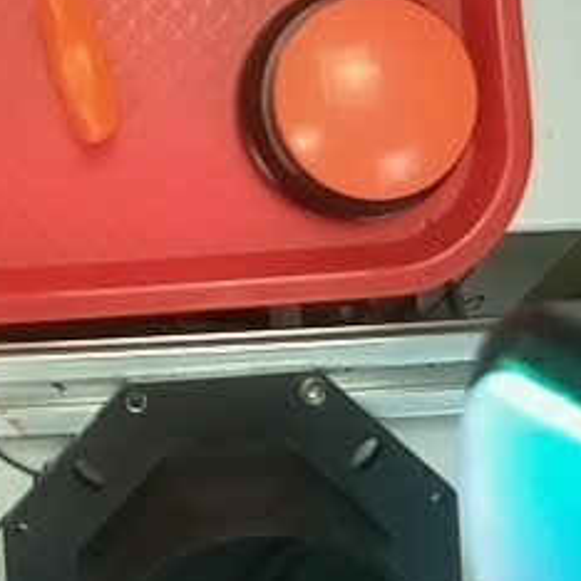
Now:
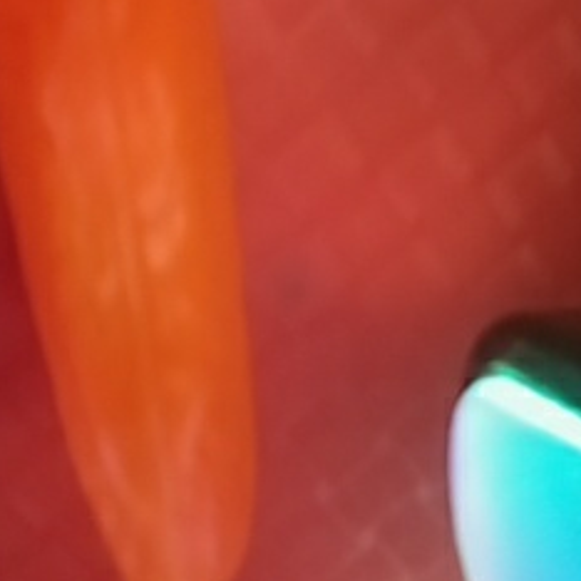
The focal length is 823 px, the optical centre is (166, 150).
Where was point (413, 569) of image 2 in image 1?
[189, 183]
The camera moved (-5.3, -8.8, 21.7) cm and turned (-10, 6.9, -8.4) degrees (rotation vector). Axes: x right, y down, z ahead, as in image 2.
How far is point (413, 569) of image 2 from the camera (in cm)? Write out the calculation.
Match in image 1: (189, 183)
Lens distortion: too large to triangulate
Depth by eye ≈ 8.6 cm
